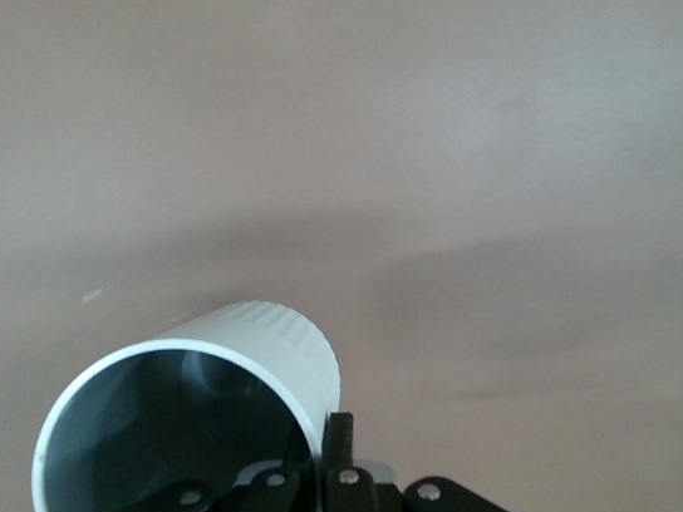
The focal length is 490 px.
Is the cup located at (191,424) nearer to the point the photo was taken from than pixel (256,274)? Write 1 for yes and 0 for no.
1
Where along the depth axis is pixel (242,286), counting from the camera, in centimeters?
About 33.6 cm.
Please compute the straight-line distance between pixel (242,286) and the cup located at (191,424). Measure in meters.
Estimated: 0.129 m.
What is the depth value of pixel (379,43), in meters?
0.301 m from the camera.
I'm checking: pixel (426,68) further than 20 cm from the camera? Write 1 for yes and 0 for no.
1
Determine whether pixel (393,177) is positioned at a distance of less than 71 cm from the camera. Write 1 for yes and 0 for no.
1
